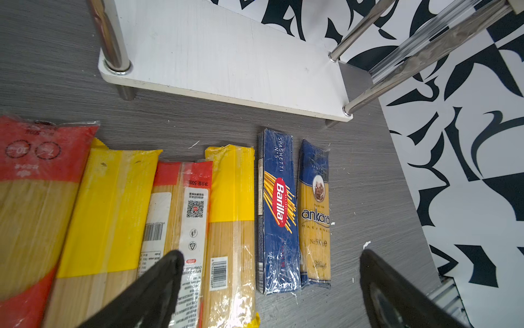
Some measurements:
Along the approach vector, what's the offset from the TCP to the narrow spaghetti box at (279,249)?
0.145 m

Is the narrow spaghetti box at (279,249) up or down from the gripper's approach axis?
down

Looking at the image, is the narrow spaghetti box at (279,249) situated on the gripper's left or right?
right

